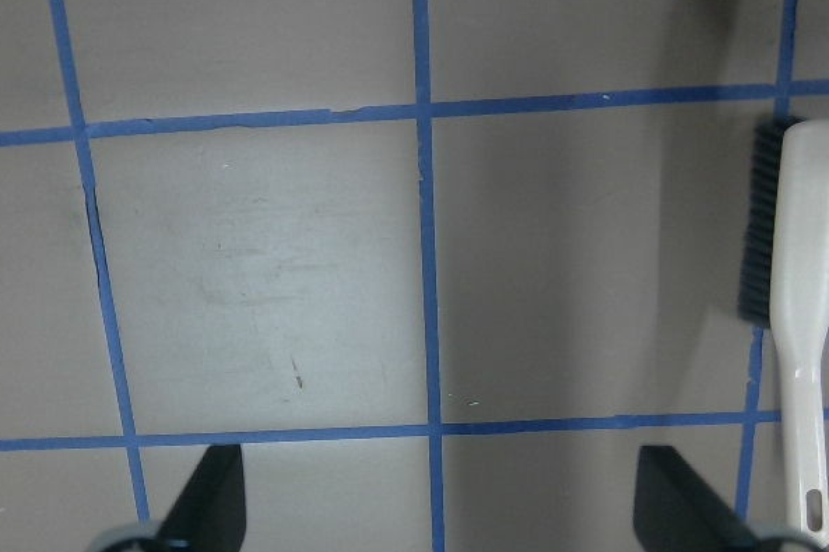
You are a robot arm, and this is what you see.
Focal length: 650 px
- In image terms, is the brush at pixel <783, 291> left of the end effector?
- no
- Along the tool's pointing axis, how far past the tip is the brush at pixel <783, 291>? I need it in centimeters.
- 26.3 cm
